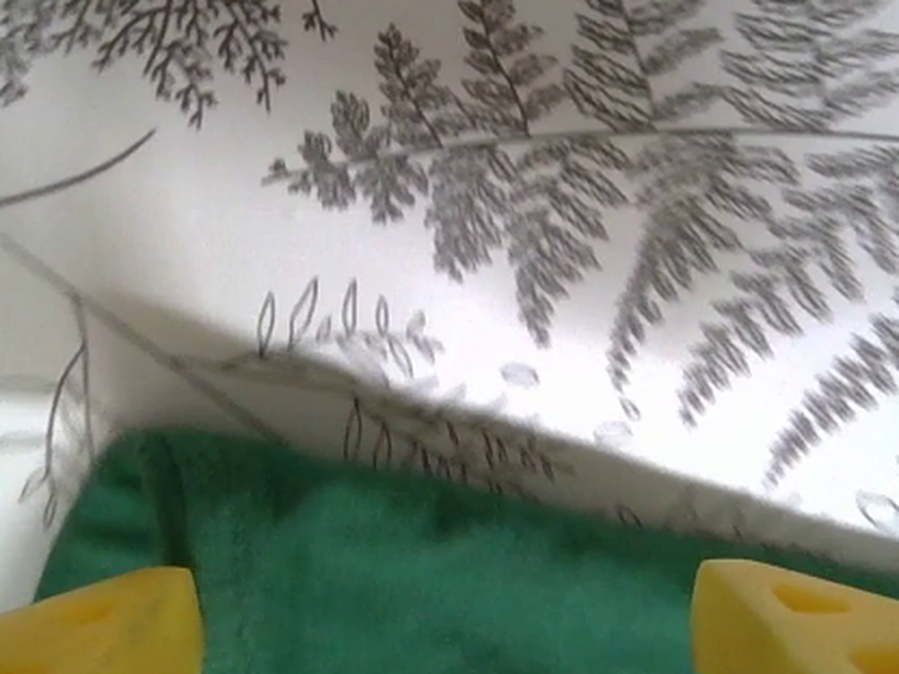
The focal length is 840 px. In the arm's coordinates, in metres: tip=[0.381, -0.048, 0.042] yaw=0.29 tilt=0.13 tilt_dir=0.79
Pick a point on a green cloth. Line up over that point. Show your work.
Green cloth: pixel (426, 642)
Spot straight below the gripper: (426, 485)
Offset right in the picture ≈ 0.000 m
Offset up in the picture ≈ -0.026 m
Picture right, in the arm's axes = (cos(yaw), sin(yaw)) = (cos(0.29), sin(0.29)) = (0.958, 0.286)
Picture up, in the arm's axes = (-sin(yaw), cos(yaw)) = (-0.286, 0.958)
Move = offset right * picture right + offset up * picture up = 0.000 * (0.958, 0.286) + (-0.026) * (-0.286, 0.958) = (0.007, -0.025) m
Goal = tip + move = (0.381, -0.048) + (0.007, -0.025) = (0.388, -0.073) m
Distance to move = sqrt(0.007^2 + (-0.025)^2) = 0.026 m
Lined up before moving (within 0.02 m)? 0.026 >= 0.02, so no
